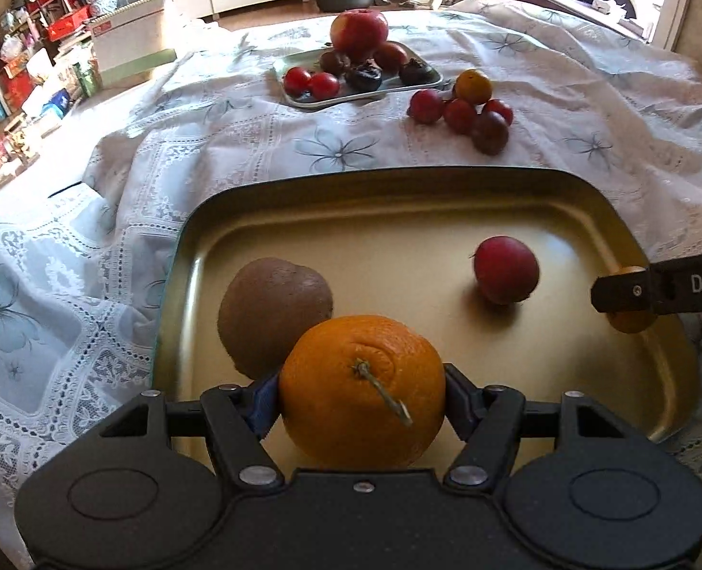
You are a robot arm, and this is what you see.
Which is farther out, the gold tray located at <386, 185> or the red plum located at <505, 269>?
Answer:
The gold tray
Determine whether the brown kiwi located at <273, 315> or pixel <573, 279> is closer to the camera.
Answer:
The brown kiwi located at <273, 315>
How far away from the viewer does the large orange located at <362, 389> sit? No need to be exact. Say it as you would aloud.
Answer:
One hundred six millimetres
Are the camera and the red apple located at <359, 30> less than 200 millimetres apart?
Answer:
No
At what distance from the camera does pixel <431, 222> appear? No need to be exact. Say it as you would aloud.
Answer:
Two hundred forty-three millimetres
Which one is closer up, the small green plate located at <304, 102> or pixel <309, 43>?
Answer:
The small green plate located at <304, 102>
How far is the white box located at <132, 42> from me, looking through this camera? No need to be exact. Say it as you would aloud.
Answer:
Six hundred thirty millimetres
